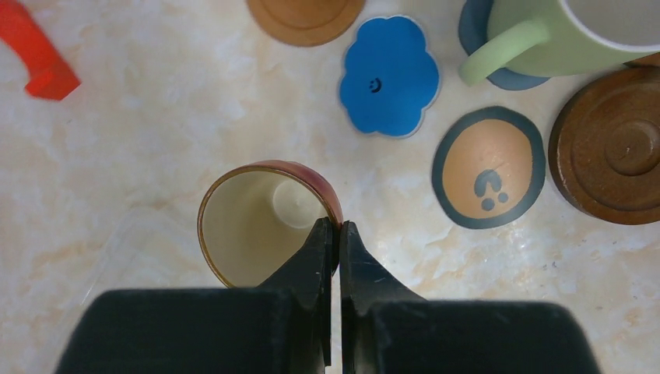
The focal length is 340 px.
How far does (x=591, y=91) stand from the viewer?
0.231 metres

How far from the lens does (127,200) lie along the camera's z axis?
0.896 ft

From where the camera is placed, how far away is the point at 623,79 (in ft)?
0.754

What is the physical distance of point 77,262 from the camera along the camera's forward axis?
0.927ft

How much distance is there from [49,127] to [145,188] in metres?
0.093

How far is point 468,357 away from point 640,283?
12.69 inches

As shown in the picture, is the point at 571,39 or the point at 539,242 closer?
the point at 571,39

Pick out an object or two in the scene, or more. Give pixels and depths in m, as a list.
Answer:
- orange cup (249, 225): 0.163 m

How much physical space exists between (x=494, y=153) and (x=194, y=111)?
23.1 centimetres

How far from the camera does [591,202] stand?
0.787ft

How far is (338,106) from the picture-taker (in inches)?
9.98

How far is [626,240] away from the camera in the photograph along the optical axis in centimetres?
25.2

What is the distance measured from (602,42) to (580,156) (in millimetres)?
121

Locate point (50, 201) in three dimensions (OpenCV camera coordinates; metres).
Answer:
(-0.238, 0.012, 0.278)

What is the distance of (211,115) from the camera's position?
260 millimetres

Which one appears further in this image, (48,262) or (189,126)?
(48,262)

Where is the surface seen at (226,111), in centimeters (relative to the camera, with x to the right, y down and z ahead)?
(-8.5, -5.8, 25.9)
